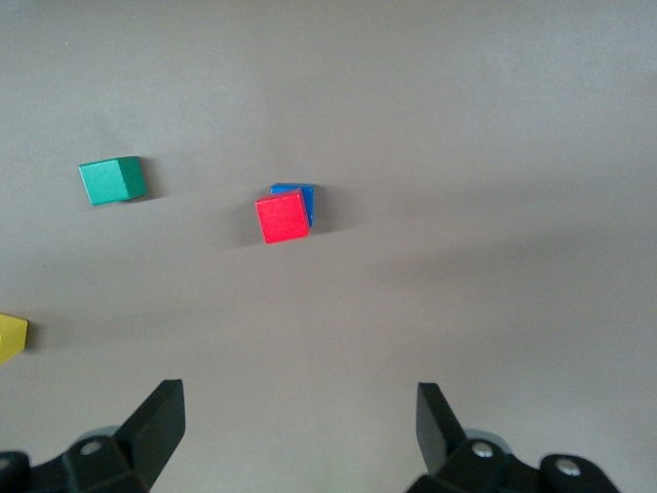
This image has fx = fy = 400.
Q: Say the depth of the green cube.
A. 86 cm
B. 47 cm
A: B
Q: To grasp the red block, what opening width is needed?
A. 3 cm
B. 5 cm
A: B
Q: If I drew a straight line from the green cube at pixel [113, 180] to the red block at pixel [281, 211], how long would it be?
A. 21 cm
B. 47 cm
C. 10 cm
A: A
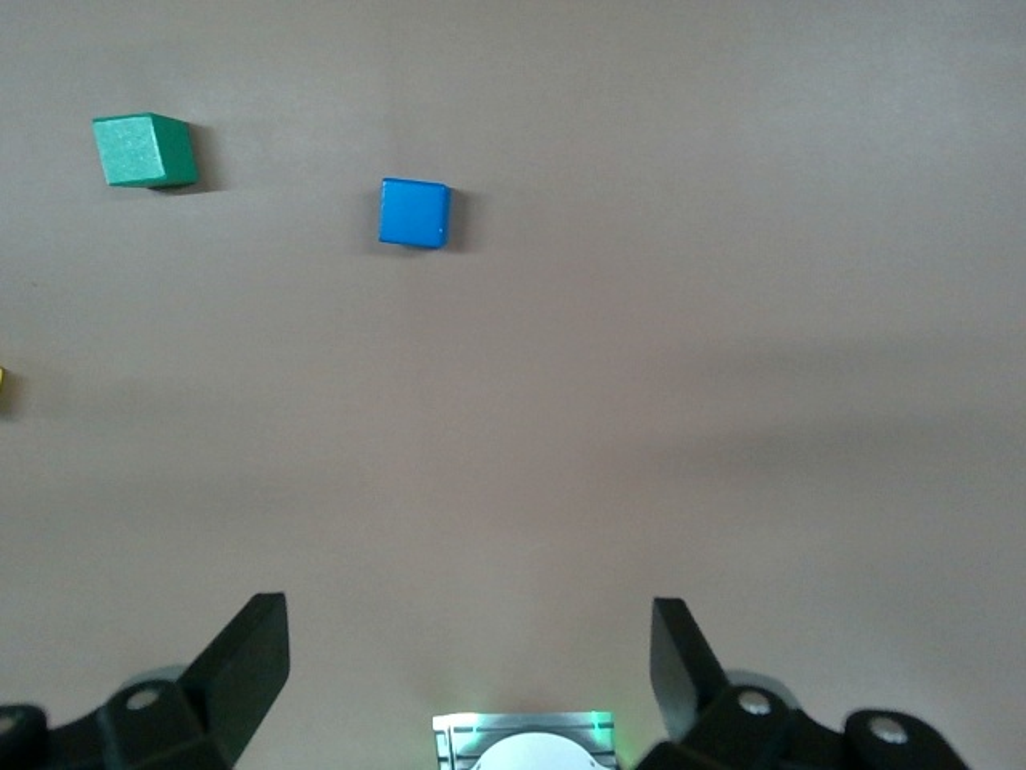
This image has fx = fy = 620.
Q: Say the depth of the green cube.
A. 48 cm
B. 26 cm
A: A
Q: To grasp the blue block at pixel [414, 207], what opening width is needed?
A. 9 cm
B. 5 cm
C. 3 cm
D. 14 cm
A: B
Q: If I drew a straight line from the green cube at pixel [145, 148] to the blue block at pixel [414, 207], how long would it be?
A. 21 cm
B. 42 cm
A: A
